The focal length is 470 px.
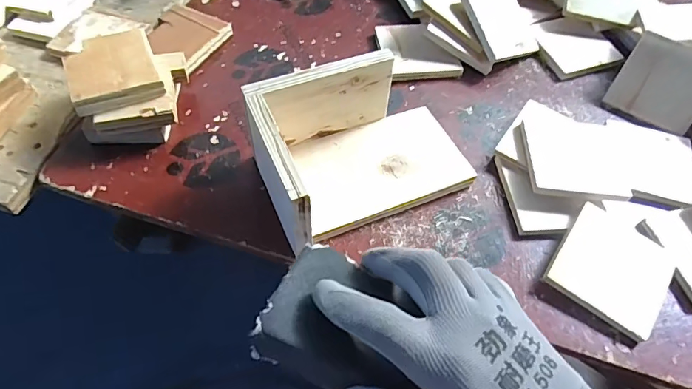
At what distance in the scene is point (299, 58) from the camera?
21.79 inches

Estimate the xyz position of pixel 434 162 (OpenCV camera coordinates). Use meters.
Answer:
(0.086, -0.031, 0.455)

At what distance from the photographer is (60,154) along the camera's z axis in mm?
464

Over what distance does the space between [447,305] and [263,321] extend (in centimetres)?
10.5

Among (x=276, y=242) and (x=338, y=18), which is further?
(x=338, y=18)

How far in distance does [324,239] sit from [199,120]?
7.70 inches

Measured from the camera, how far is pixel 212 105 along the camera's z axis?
19.90 inches

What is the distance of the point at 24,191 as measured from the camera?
44.3 centimetres

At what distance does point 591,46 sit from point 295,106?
38.3 cm

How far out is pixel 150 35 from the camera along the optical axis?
0.551m

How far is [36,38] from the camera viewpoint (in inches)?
21.35

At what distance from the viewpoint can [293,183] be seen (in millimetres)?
342

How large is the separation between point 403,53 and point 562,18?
0.205m

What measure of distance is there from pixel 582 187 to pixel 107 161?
458 mm

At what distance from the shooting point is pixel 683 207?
17.55 inches

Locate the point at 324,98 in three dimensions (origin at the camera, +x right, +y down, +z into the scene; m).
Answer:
(-0.019, -0.088, 0.429)

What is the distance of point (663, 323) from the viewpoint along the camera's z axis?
39.5 centimetres

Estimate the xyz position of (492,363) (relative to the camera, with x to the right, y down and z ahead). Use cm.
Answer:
(6.8, 7.8, 21.5)

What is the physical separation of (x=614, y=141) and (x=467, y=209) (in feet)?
0.600

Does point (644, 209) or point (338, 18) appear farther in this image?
point (338, 18)

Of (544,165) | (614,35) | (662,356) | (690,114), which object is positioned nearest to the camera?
(662,356)

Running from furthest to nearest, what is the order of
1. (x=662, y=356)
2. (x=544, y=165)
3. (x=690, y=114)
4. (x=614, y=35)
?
(x=614, y=35), (x=690, y=114), (x=544, y=165), (x=662, y=356)

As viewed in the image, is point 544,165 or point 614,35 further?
point 614,35
